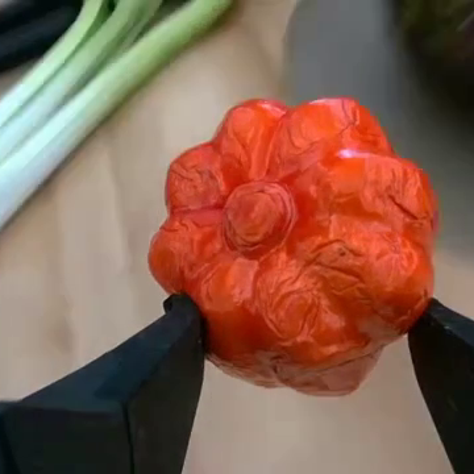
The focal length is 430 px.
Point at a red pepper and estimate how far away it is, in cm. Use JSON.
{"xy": [294, 238], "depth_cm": 9.9}
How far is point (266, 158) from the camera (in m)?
0.112
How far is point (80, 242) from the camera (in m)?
0.288
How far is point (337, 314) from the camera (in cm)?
9.5
